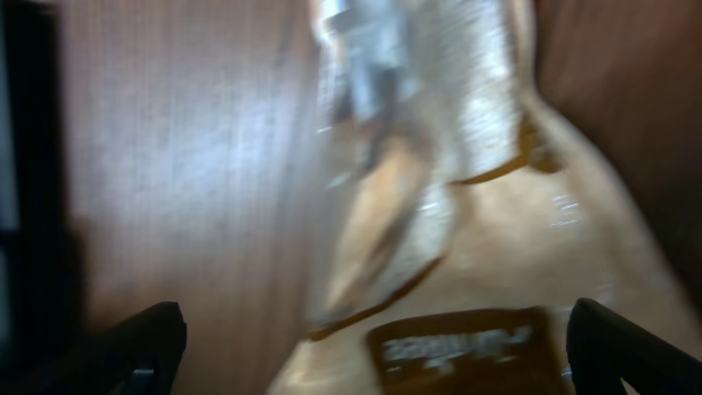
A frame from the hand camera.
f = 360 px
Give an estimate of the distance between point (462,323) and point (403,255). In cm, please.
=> 4 cm
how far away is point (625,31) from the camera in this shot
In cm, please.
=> 12 cm
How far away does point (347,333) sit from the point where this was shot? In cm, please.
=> 13 cm
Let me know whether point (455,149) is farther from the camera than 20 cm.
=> nope
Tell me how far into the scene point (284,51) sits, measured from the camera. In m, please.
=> 0.15 m
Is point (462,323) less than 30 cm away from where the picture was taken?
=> yep
